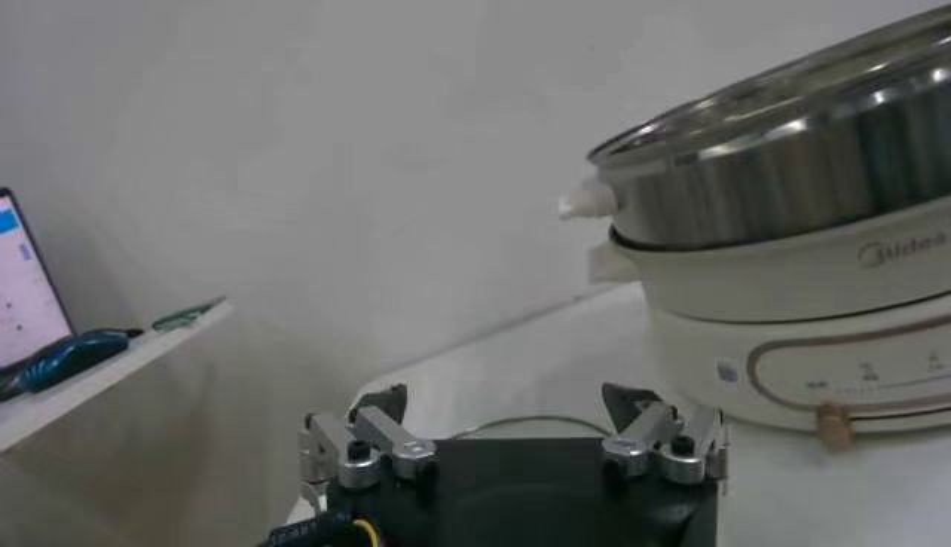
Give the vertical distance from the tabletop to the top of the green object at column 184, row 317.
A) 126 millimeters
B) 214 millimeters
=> B)
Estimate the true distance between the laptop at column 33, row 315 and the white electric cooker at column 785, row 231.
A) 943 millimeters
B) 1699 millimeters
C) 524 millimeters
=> A)
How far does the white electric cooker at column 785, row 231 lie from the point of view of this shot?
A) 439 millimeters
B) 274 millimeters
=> B)
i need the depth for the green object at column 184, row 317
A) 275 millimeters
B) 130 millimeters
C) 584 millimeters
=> C)
